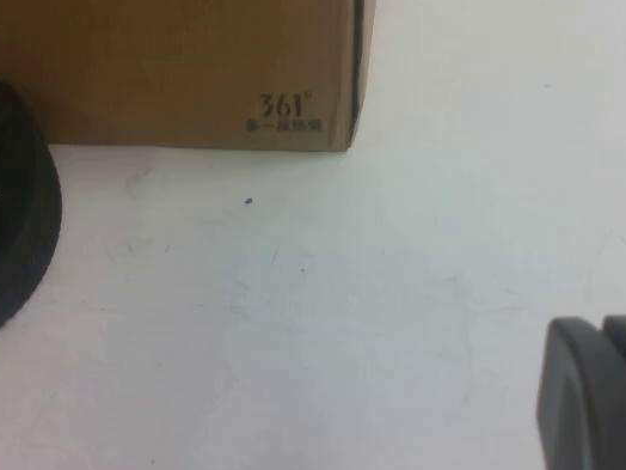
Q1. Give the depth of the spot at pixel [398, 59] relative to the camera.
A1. 434 mm.

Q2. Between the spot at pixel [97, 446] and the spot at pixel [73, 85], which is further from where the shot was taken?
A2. The spot at pixel [73, 85].

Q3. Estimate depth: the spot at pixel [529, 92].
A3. 402 mm.

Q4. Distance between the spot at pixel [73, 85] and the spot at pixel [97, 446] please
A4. 180 mm.

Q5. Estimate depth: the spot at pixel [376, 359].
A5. 270 mm.

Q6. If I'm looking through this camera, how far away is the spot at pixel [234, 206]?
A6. 338 mm.

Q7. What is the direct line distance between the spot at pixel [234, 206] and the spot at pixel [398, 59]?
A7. 160 mm.

